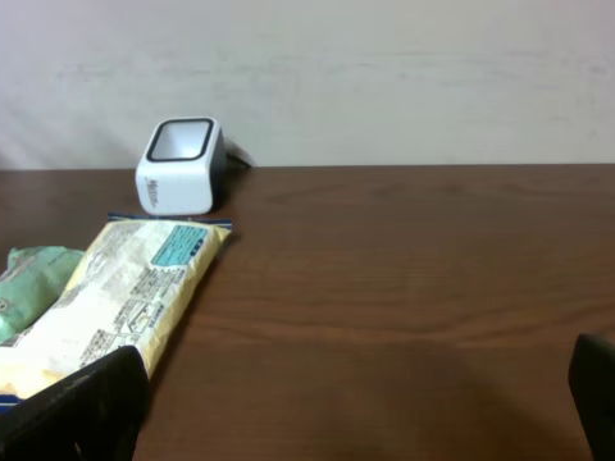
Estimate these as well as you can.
find the forward offset of the long packet near <118, 307> from the fingertips along the tool axis
Report lengths in centimeters.
19

Robot, is the teal packet near <4, 302> under 50cm from your finger tips?
Yes

what sideways move puts the gripper in line with the long packet near <118, 307> (centimeters)? Count right as positive.
-18

